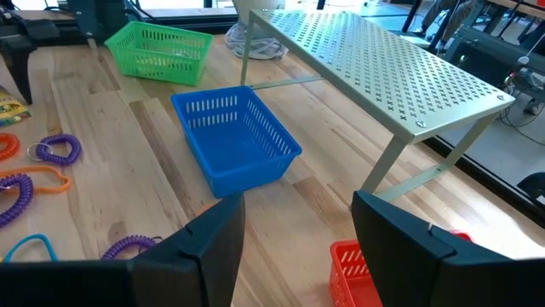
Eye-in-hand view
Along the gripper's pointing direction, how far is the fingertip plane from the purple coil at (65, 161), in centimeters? 19.4 centimeters more.
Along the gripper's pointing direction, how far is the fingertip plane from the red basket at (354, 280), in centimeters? 11.7 centimeters more.
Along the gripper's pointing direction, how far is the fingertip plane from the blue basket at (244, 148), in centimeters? 26.9 centimeters more.
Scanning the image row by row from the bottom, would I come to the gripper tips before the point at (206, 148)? Yes.
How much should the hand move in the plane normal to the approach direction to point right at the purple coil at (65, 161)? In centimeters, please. The sideways and vertical offset from the gripper's axis to the purple coil at (65, 161) is 25.6 centimeters left and 6.4 centimeters down.
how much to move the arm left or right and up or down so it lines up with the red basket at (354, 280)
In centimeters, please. The move is 6.5 centimeters right and 16.1 centimeters down.
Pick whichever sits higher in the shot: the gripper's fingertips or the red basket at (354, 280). The gripper's fingertips are higher in the shot.
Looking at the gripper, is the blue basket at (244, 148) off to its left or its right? Left, as far as I can tell.
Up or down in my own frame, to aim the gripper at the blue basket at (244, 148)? To aim directly at the blue basket at (244, 148), the end effector must shift, in its own frame, down.
